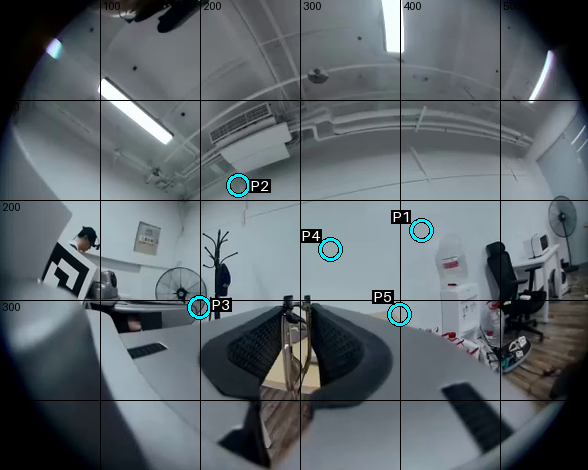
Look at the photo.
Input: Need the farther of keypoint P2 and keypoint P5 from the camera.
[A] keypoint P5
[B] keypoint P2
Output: B
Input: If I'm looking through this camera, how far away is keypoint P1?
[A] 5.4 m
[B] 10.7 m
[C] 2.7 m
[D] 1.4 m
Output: D
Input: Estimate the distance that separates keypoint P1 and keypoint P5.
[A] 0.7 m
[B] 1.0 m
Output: B
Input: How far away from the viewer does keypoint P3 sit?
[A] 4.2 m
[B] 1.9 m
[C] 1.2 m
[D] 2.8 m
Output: B
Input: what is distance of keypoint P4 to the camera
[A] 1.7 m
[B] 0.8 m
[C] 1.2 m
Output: A
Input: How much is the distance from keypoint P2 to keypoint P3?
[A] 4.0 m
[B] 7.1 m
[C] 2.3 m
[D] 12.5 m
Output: C
